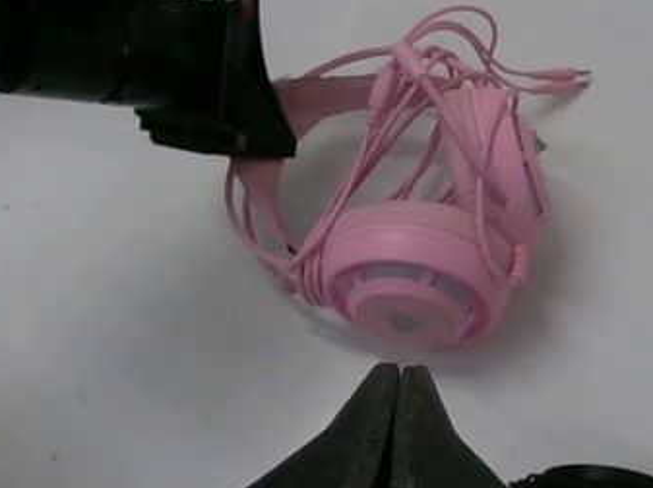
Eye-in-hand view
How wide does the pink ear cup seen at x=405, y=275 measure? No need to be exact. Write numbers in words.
Ten centimetres.
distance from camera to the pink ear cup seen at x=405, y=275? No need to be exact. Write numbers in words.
Thirty-nine centimetres.
